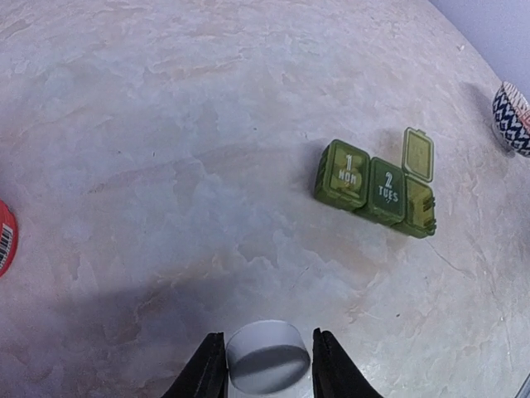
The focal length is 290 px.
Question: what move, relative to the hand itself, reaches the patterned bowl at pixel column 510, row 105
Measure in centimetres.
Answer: 29.6 to the right, then 7.7 up, then 21.4 forward

